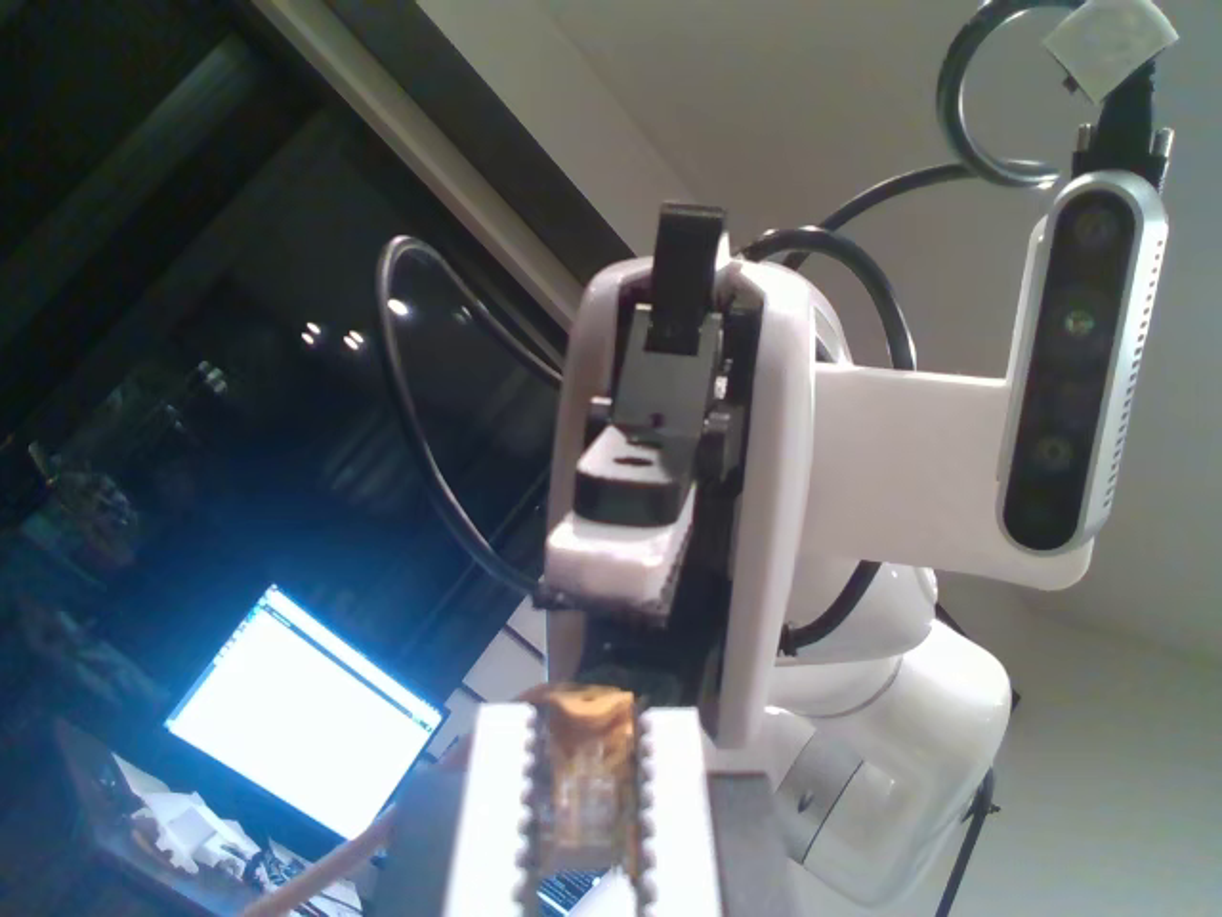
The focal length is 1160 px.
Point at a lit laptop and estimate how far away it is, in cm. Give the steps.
Position in the image: (308, 717)
Endpoints: (258, 784), (358, 651)
Apparent size = sqrt((358 - 258)^2 + (784 - 651)^2) = 166 px
Real size: about 27.5 cm
Depth = focal length * real size / apparent size = 1160 * 27.5 / 166 = 192.2 cm
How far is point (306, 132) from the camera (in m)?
2.424
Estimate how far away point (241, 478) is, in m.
2.390
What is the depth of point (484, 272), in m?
2.673
